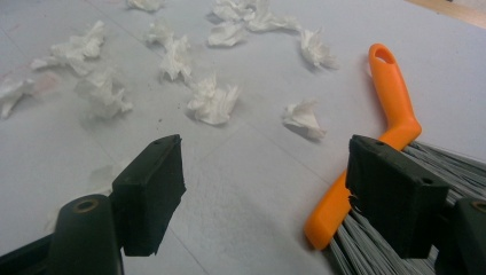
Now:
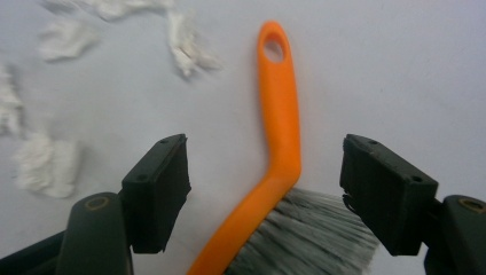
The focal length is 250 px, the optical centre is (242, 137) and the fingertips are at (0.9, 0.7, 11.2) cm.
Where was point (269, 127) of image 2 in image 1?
[386, 101]
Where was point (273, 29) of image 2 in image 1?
[381, 47]
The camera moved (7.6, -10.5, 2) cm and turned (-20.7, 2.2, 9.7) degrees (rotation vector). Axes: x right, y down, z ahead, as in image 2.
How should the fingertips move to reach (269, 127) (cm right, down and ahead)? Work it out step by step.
In image 1: (386, 101)
Lens distortion: small
Corrected for the turn = (386, 101) rotated by (20.7, -2.2, -9.7) degrees = (376, -26)
Parallax in y = -26 - 127 = -153 px
Pixels from centre = -26 - 137 = -163 px
Depth = (focal length * move down - pixels from centre * move ahead) / parallax = (250 * (-10.5) - (-163) * 2) / (-153) = (-2625 - (-326)) / (-153) = -2299 / (-153) = 15.0 cm
Right of the camera = (x - centre x) * depth / focal length = (269 - 242) * 15.0 / 250 = 1.6 cm
Down from the camera = (y - centre y) * depth / focal length = (127 - 137) * 15.0 / 250 = -0.6 cm
From the fingertips = (right, down, depth) - fingertips = (1.6, -0.6, 15.0) - (0.9, 0.7, 11.2) = (0.7, -1.3, 3.8) cm
Between the fingers? no
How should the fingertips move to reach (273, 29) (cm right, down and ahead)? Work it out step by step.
In image 1: (381, 47)
Lens distortion: small
Corrected for the turn = (381, 47) rotated by (20.7, -2.2, -9.7) degrees = (372, -102)
Parallax in y = -102 - 29 = -131 px
Pixels from centre = -102 - 137 = -239 px
Depth = (focal length * move down - pixels from centre * move ahead) / parallax = (250 * (-10.5) - (-239) * 2) / (-131) = (-2625 - (-478)) / (-131) = -2147 / (-131) = 16.4 cm
Right of the camera = (x - centre x) * depth / focal length = (273 - 242) * 16.4 / 250 = 2.0 cm
Down from the camera = (y - centre y) * depth / focal length = (29 - 137) * 16.4 / 250 = -7.1 cm
From the fingertips = (right, down, depth) - fingertips = (2.0, -7.1, 16.4) - (0.9, 0.7, 11.2) = (1.1, -7.8, 5.2) cm
Between the fingers? no
